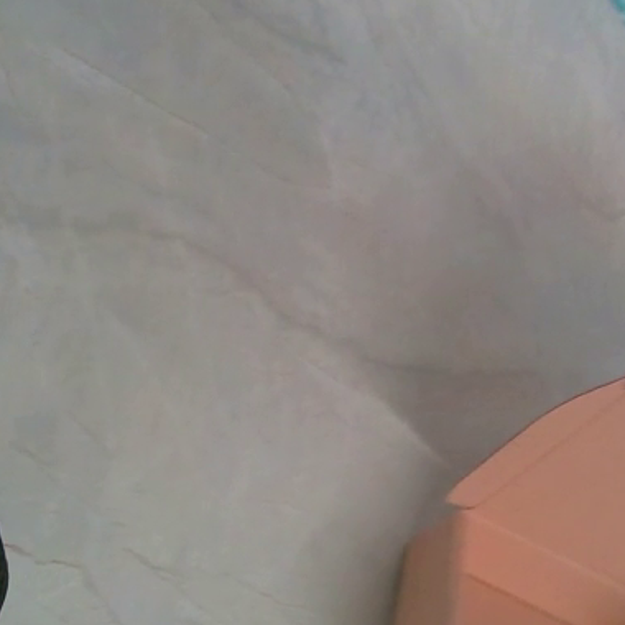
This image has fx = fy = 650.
How far is the box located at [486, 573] beyond where the jaws currently end, along the gripper axis in centimetres? Roughly is fine. Leave out the unit. 14
For the fingers to point straight at the box, how much horizontal and vertical travel is needed in centimetres? Roughly is fine. Leave out the unit. Use signs: + is left and down. -8, 16
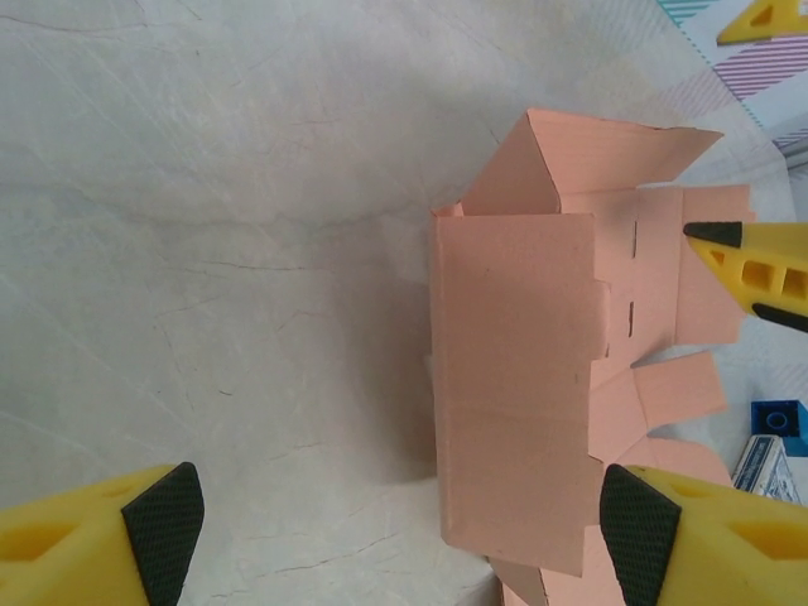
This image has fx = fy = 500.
How far is the small blue block beyond where the jaws currently end, along the gripper axis in centimetres? Roughly is fine. Leave out the unit. 24
For the fingers to point straight at the paper box located at [568, 277], how much horizontal and vertical travel is needed in centimetres? Roughly is fine. Leave out the unit. Use signs: + is left and down. -4, -2
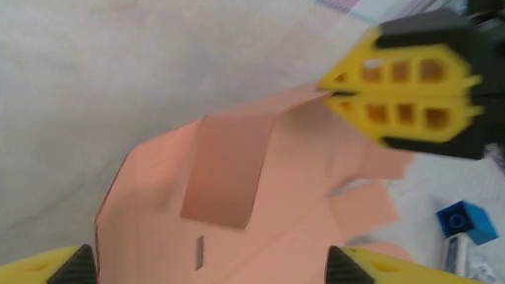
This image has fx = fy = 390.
How far is the small blue cube beyond where the jaws currently end, along the gripper axis in centimetres? Roughly is fine. Leave out the unit. 23
